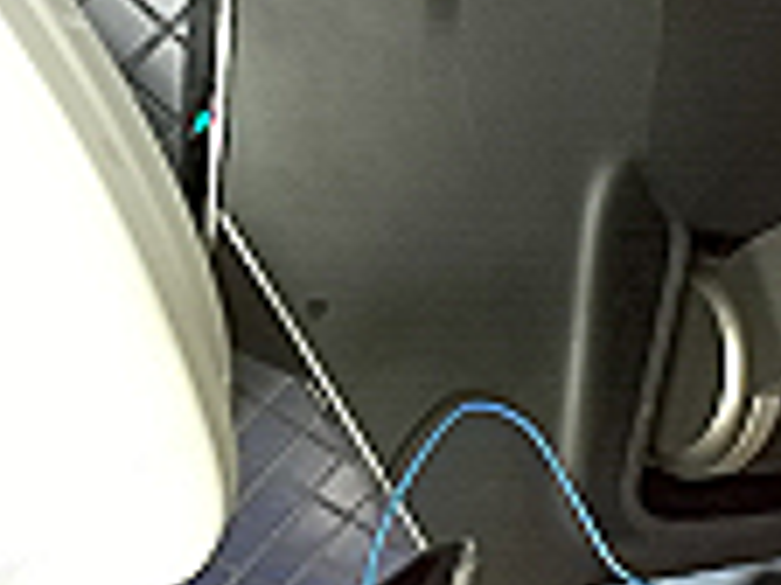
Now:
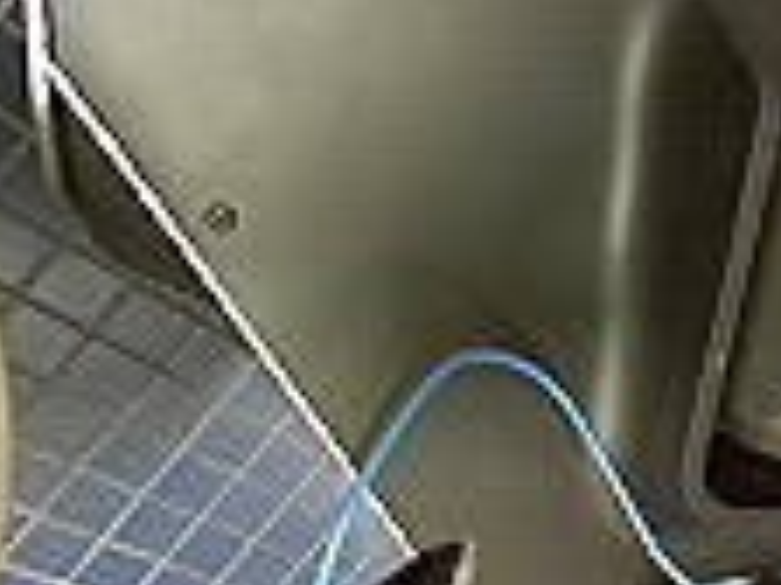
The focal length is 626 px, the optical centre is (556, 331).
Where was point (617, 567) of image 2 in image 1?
[574, 566]
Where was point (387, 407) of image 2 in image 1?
[416, 440]
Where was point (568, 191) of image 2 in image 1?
[545, 290]
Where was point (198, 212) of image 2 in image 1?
[304, 305]
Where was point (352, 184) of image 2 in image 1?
[403, 286]
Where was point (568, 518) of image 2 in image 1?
[539, 527]
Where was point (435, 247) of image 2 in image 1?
[455, 328]
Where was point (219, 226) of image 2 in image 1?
[316, 314]
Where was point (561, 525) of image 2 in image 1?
[534, 532]
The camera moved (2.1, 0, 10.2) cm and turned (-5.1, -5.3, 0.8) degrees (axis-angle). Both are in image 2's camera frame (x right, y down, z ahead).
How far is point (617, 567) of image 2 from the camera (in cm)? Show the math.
Same point in image 1: (574, 566)
Lens distortion: small
Without the rotation = (574, 566) rotated by (5.1, 5.3, -0.8) degrees = (634, 505)
Parallax in y = 505 - 567 = -62 px
Pixels from centre = 505 - 331 = 174 px
Depth = (focal length * move down - pixels from centre * move ahead) / parallax = (626 * 0 - 174 * 10.2) / (-62) = (0 - 1774.8) / (-62) = -1774.8 / (-62) = 28.6 cm
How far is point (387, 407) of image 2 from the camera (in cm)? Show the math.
Same point in image 1: (416, 440)
Lens distortion: small
Without the rotation = (416, 440) rotated by (5.1, 5.3, -0.8) degrees = (478, 383)
Parallax in x = 478 - 387 = 91 px
Pixels from centre = 478 - 556 = -78 px
Depth = (focal length * move right - pixels from centre * move ahead) / parallax = (626 * 2.1 - (-78) * 10.2) / 91 = (1314.6 - (-795.6)) / 91 = 2110.2 / 91 = 23.2 cm
